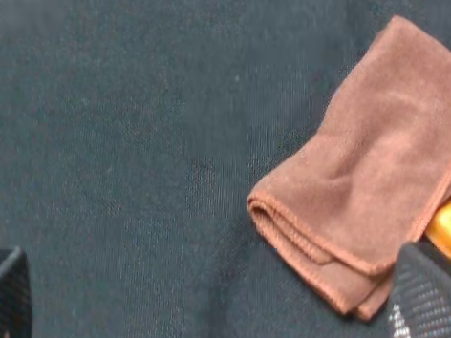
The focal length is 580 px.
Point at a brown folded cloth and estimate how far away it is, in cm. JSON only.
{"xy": [381, 171], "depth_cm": 32.7}
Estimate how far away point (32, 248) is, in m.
0.35
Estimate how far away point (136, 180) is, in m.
0.36
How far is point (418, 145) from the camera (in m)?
0.33
